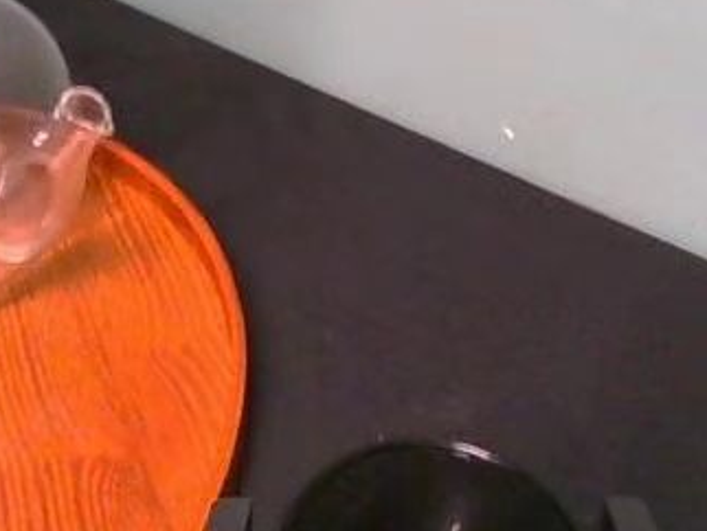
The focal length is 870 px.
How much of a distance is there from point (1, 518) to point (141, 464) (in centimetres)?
4.0

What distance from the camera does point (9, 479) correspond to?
0.254 m

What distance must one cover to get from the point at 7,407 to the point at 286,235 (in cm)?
12.8

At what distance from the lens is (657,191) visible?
369 mm

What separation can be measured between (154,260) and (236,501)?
17.2 centimetres

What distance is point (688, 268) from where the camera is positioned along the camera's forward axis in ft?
1.171

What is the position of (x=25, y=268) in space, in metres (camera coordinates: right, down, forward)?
(-0.113, 0.001, 0.304)

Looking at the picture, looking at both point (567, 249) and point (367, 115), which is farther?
point (367, 115)

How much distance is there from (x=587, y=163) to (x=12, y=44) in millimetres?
238

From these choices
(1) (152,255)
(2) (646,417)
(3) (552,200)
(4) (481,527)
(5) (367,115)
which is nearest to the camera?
(4) (481,527)

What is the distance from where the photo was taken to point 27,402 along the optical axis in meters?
0.276

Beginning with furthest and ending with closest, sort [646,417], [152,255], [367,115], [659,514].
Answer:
1. [367,115]
2. [152,255]
3. [646,417]
4. [659,514]

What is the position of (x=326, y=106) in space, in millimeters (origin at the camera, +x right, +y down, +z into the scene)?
(-14, -81, 445)

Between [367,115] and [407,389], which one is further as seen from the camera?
[367,115]

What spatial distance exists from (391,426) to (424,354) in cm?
3.6

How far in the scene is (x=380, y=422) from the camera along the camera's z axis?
282 mm

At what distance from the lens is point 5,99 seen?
0.275 m

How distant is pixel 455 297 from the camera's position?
33.3 cm

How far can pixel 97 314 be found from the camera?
1.008ft

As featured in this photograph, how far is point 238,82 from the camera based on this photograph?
18.03 inches

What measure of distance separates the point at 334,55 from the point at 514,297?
175 mm

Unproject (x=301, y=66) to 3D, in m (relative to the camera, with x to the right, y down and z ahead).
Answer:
(-0.027, -0.105, 0.459)

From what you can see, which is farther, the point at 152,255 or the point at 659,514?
the point at 152,255
